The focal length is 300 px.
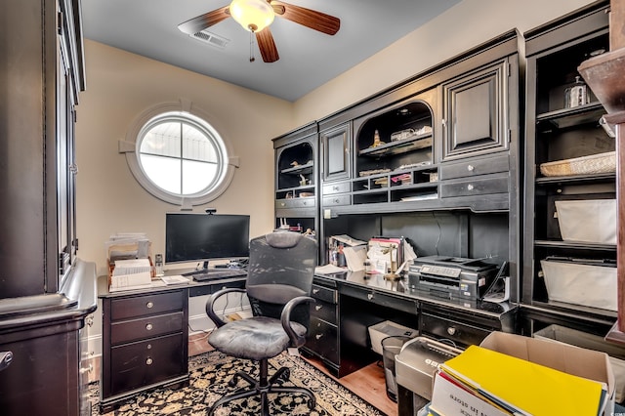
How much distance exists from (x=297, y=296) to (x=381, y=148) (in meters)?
1.38

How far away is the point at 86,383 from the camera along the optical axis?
1379mm

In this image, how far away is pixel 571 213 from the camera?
5.06ft

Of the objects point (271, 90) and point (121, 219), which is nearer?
point (121, 219)

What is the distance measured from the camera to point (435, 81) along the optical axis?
2070 mm

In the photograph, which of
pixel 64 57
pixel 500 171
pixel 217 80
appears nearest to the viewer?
pixel 64 57

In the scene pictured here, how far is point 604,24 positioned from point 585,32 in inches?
2.6

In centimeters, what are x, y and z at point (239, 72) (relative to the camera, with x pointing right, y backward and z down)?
(-79, -325, -147)

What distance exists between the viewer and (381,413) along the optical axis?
6.21 ft

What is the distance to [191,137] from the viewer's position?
3.35 m

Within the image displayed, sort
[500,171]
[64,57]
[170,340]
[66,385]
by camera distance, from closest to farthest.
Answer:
[66,385] < [64,57] < [500,171] < [170,340]

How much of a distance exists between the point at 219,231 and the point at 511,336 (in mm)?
2434

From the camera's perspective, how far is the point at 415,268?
2037mm

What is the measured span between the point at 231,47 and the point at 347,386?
3018 mm

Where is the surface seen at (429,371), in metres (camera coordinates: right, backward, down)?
(0.54, -1.40, 0.76)

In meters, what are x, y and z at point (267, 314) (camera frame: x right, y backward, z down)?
(-0.34, -2.22, 0.79)

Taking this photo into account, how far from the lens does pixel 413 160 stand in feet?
8.59

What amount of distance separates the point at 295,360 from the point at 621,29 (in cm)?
274

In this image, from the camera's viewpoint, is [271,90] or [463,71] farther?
[271,90]

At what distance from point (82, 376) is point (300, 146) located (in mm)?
2954

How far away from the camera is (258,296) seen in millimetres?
2188

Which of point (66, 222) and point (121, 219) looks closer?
point (66, 222)

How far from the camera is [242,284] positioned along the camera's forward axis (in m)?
2.75
